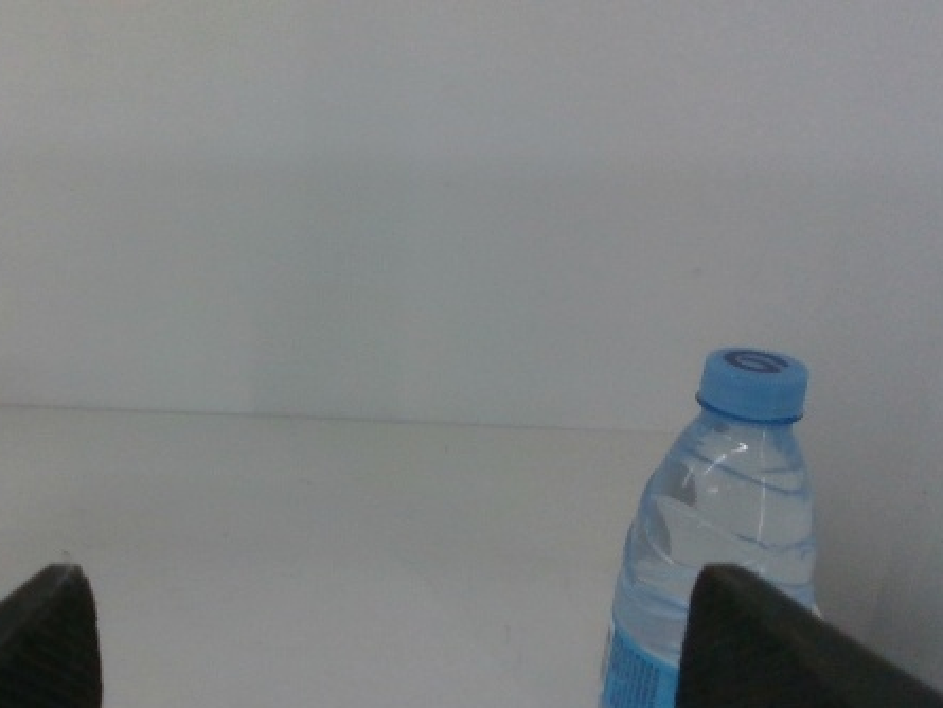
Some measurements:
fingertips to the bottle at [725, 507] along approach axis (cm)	16.6
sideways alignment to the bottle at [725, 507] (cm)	right: 11.1
